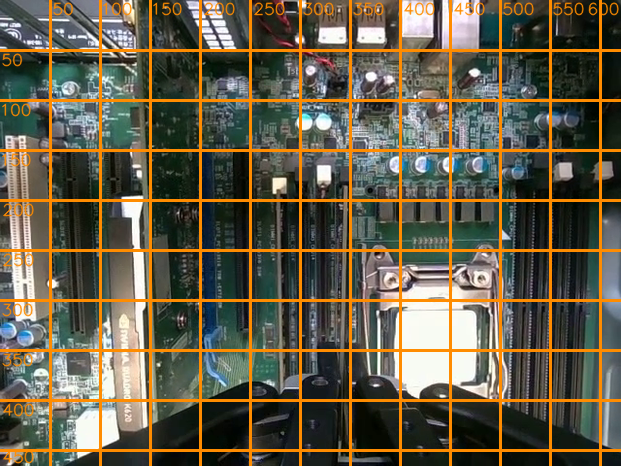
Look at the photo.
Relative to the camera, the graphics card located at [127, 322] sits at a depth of 0.124 m.
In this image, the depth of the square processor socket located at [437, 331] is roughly 0.192 m.
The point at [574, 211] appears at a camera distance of 0.196 m.
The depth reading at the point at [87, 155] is 0.186 m.
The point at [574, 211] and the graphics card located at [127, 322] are 0.214 m apart.
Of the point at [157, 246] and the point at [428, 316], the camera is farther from the point at [428, 316].
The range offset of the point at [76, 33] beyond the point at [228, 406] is 0.066 m.
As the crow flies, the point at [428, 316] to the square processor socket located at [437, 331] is 0.009 m.
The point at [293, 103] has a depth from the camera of 0.189 m.
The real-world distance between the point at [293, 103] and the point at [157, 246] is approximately 0.102 m.
